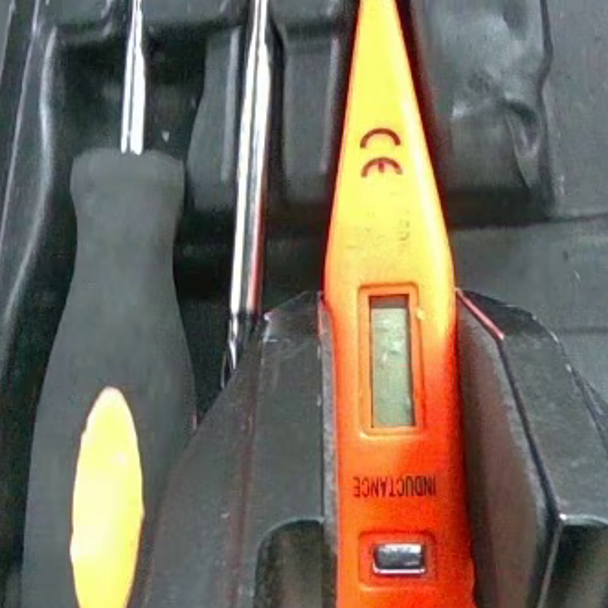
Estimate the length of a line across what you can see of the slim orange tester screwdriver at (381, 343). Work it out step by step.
Actual span ≈ 1.4 cm
Opposite edges: (332, 345), (453, 341)
Span in pixels = sqrt((453 - 332)^2 + (345 - 341)^2) = 121 px
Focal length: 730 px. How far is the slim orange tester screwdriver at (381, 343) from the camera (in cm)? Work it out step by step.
Distance from the camera = focal length * actual span / span in pixels = 730 * 1.4 / 121 = 8.4 cm
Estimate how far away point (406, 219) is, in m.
0.090
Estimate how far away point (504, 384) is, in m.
0.072
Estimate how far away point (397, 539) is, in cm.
7.8
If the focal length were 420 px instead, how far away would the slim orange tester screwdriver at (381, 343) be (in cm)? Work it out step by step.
Distance from the camera = focal length * actual span / span in pixels = 420 * 1.4 / 121 = 4.9 cm
